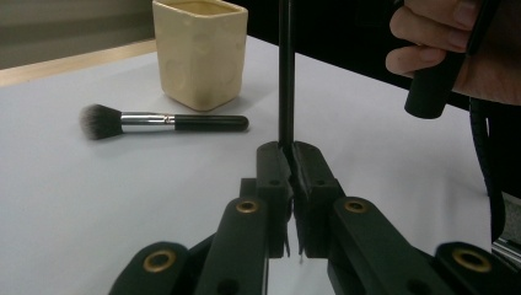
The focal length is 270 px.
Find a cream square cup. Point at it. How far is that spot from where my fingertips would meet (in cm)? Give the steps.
Where the fingertips would meet: pixel (283, 165), depth ≈ 11.4 cm
Cream square cup: pixel (200, 52), depth ≈ 26.7 cm
Forward = object depth - fingertip depth = 26.7 - 11.4 = 15.3 cm
Right of the fingertips ≈ -7.0 cm
Down from the fingertips ≈ -10.4 cm
Distance = √(forward² + right² + down²) = √(15.3² + (-7.0)² + (-10.4)²) = 19.8 cm
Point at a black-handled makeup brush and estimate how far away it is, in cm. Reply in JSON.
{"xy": [162, 122], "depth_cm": 27.1}
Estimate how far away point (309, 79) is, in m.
0.438
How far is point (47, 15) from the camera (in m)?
1.189
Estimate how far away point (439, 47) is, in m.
0.153
